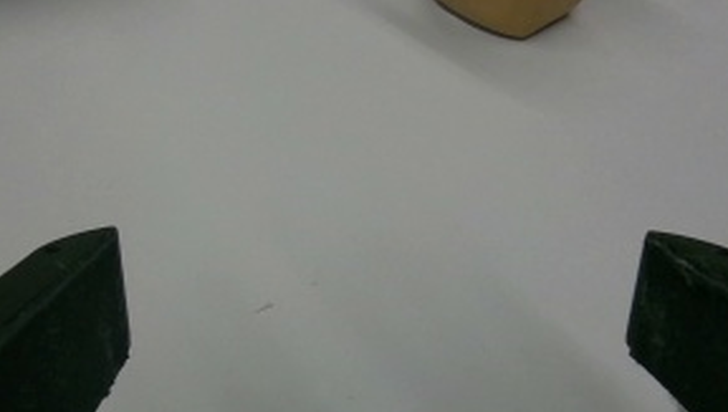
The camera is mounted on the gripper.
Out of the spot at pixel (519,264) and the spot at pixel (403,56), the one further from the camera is the spot at pixel (403,56).
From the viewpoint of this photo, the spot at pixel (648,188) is 22 cm away.
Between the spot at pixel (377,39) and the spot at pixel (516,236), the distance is 14 cm.
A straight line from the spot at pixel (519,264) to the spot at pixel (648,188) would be 7 cm long.
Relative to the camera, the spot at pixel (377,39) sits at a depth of 29 cm.
